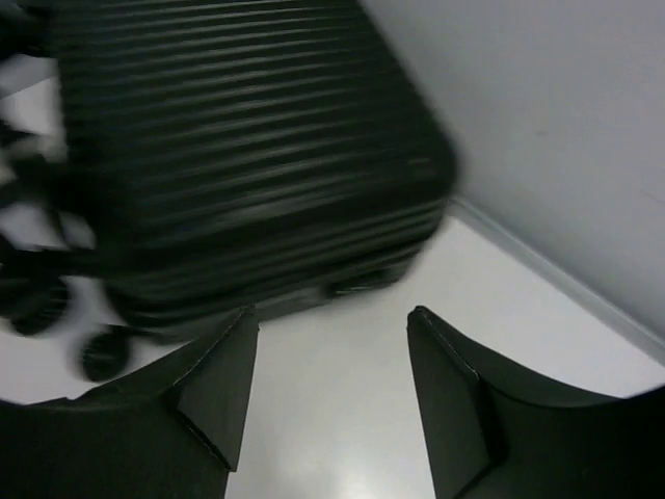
Q: Are the camera and the spot at pixel (597, 112) separated by more than 0.19 m?
A: Yes.
Q: camera to the spot at pixel (89, 291) distance pls
Roughly is fine.
A: Approx. 0.47 m.
Q: From the viewpoint of this shot, is the spot at pixel (410, 45) under 1 m away?
A: Yes.
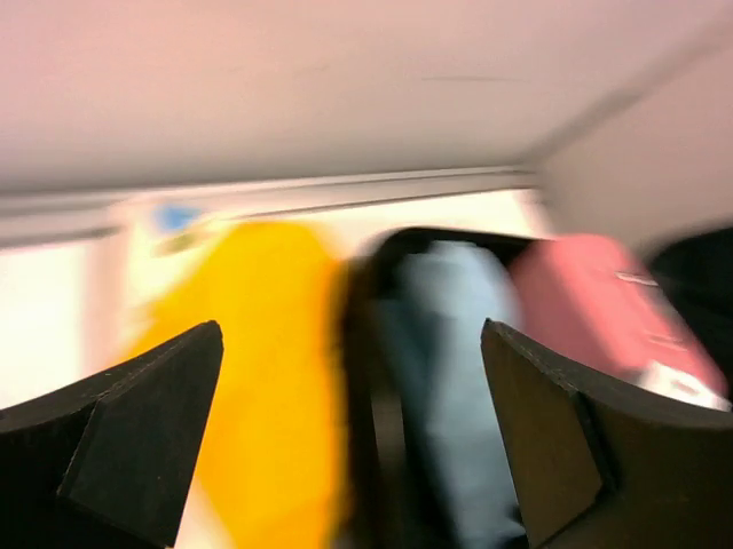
Q: Are the camera and the spot at pixel (406, 509) separated by more than 0.1 m?
A: Yes.
Q: camera to the spot at pixel (162, 492) distance pls
Roughly is fine.
A: Approx. 0.11 m.
Q: From the viewpoint of this shot, is the spot at pixel (700, 265) under 0.3 m away?
A: No.
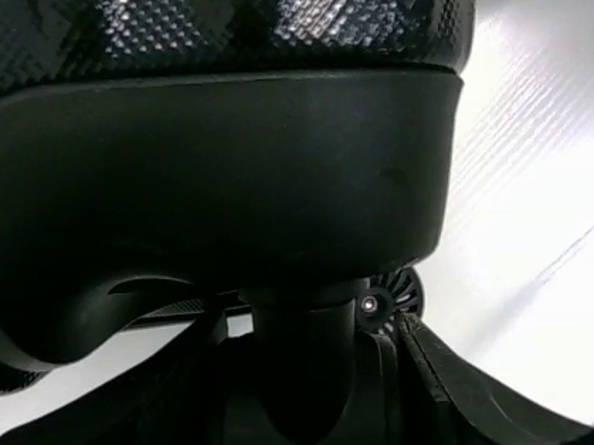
Q: Are the camera and the spot at pixel (88, 187) separated by more than 0.2 m?
A: No.
Q: camera to the spot at pixel (593, 370) distance pls
Roughly is fine.
A: Approx. 0.28 m.
Q: From the viewpoint of this shot, is the spot at pixel (552, 58) under 0.2 m away?
A: No.
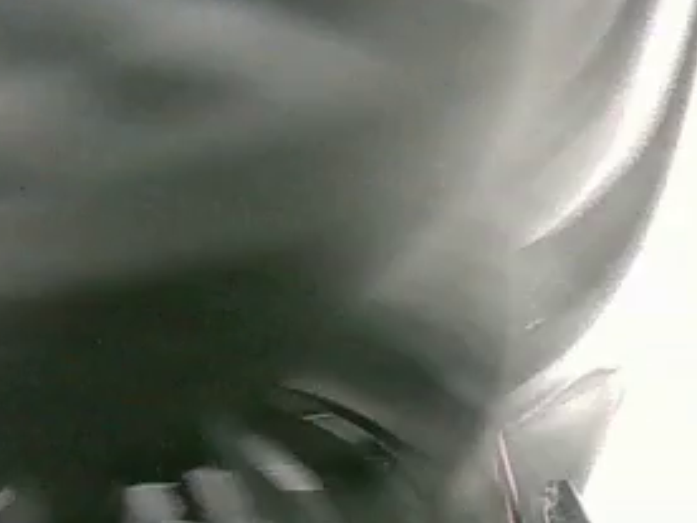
Q: Are the camera and the spot at pixel (392, 390) separated by more than 0.2 m?
A: No.
Q: camera to the spot at pixel (193, 501) distance pls
Roughly is fine.
A: Approx. 0.10 m.
Q: From the viewpoint of this shot, is the spot at pixel (693, 380) under 0.1 m away?
A: No.
